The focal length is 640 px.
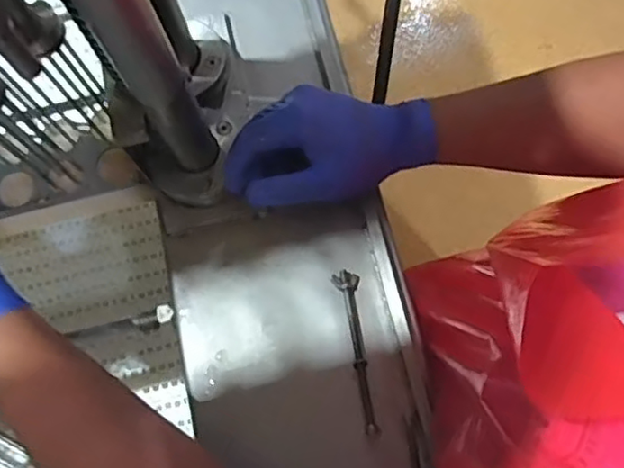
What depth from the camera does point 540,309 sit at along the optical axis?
0.839 ft

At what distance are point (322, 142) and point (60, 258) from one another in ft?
1.22

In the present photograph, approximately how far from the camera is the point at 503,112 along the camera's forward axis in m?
0.47

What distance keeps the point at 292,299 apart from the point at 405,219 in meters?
1.01

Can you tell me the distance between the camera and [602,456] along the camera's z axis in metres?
0.22

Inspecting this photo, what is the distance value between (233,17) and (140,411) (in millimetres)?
361

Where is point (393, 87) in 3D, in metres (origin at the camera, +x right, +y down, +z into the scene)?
(0.208, -0.376, 1.626)

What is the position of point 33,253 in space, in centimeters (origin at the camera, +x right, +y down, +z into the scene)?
(-30.2, 2.1, 70.5)

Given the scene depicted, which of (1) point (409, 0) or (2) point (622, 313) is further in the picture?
(1) point (409, 0)

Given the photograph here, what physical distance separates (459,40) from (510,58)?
0.479ft

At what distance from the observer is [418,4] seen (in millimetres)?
1727

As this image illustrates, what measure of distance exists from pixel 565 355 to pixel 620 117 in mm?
262

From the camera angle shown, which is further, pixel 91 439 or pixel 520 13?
pixel 520 13

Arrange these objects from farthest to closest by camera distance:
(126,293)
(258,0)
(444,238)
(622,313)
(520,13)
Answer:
(520,13) > (444,238) > (126,293) > (258,0) > (622,313)

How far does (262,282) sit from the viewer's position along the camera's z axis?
1.670 ft

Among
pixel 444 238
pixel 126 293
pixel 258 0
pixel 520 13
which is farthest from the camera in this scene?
pixel 520 13

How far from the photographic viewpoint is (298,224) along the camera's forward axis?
1.709 ft

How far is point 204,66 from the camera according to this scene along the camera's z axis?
1.799 ft

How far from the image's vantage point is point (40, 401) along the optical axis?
393 mm

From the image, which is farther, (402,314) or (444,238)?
(444,238)

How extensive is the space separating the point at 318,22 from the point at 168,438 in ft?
1.21

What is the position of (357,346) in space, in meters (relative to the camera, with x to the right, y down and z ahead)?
(0.034, 0.086, 0.485)

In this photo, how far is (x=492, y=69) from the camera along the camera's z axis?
1.69 meters
